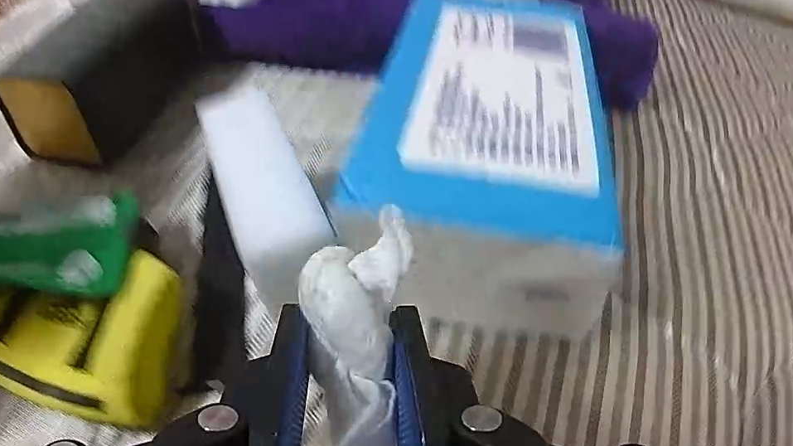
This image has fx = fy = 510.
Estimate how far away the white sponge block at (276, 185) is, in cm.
16.8
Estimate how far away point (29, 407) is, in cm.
16.6
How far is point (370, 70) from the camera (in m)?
0.298
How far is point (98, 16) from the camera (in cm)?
26.4
